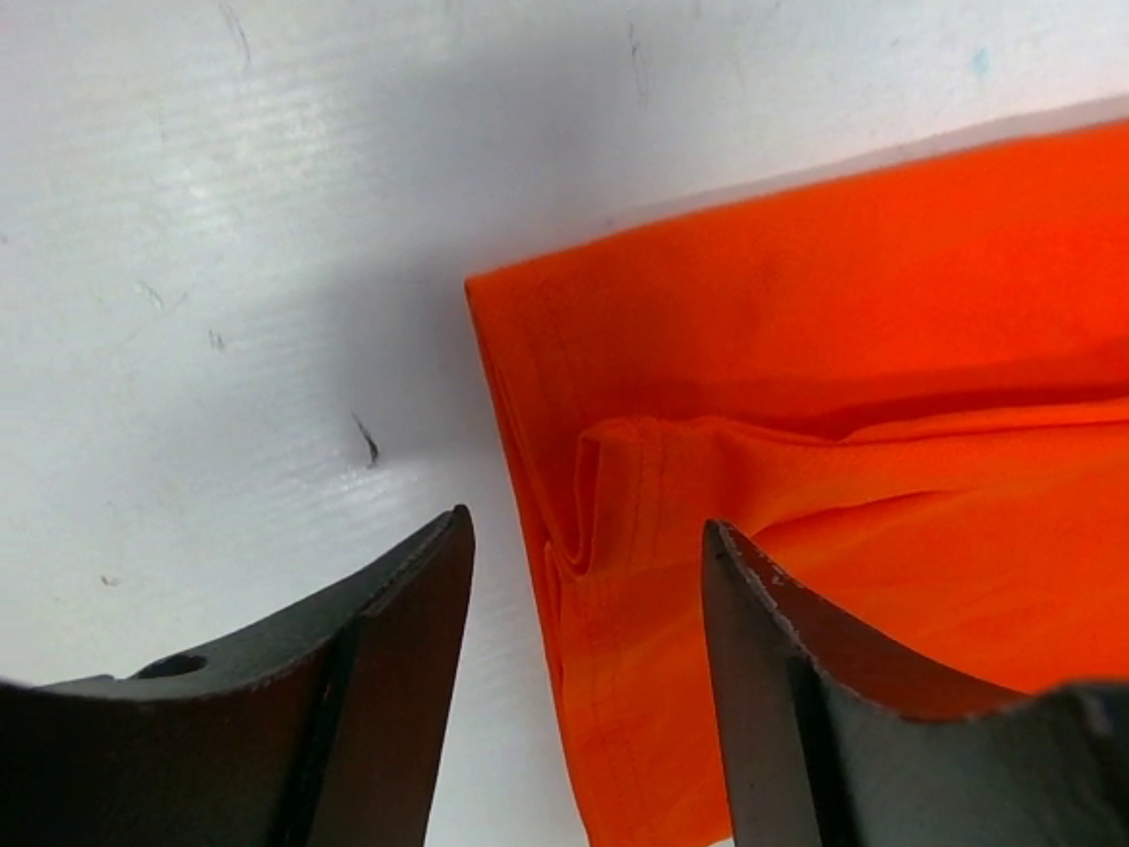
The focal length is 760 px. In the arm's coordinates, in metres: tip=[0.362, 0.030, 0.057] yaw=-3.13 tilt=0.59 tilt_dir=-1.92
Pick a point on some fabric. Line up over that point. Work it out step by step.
Fabric: pixel (942, 376)
Where the gripper would land: (556, 464)
Offset right in the picture ≈ 0.108 m
Offset up in the picture ≈ 0.016 m
Picture right, in the arm's axes = (cos(yaw), sin(yaw)) = (cos(-3.13), sin(-3.13)) = (-1.000, -0.012)
Picture up, in the arm's axes = (-sin(yaw), cos(yaw)) = (0.012, -1.000)
Move = offset right × picture right + offset up × picture up = 0.108 × (-1.000, -0.012) + 0.016 × (0.012, -1.000) = (-0.108, -0.017) m
Goal = tip + move = (0.362, 0.030) + (-0.108, -0.017) = (0.254, 0.013) m
Distance to move = √((-0.108)² + (-0.017)²) = 0.109 m
Lined up to begin with (within 0.02 m)? 0.109 ≥ 0.02, so no
